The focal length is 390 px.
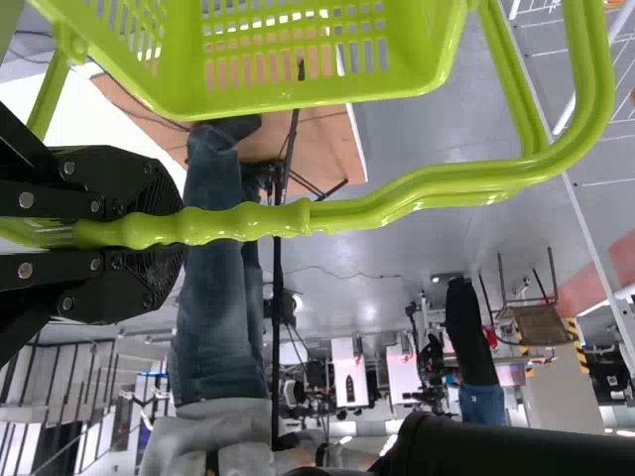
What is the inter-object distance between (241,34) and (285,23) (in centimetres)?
4.2

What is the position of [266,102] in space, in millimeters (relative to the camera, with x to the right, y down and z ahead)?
(-45, -117, 346)

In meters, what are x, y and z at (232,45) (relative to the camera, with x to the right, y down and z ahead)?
(-0.077, -0.173, 0.353)

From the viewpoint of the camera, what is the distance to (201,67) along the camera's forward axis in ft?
1.168

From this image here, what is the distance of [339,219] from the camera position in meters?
0.169

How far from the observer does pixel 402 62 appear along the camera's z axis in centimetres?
32.2

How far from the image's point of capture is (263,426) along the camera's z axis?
41.17 inches

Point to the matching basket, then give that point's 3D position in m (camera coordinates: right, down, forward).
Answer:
(299, 101), at (-0.015, -0.116, 0.339)

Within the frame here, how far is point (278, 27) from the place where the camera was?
343 millimetres

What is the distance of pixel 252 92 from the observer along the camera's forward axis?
352 millimetres

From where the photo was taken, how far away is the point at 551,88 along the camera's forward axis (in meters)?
1.495

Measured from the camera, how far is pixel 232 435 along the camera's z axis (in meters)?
0.985

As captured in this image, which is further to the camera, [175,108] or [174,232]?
[175,108]

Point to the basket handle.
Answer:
(427,201)

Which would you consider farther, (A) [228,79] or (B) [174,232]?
(A) [228,79]

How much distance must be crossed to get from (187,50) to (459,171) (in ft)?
0.939

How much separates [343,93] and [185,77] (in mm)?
142

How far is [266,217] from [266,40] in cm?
24.5

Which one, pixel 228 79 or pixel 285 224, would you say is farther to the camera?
pixel 228 79
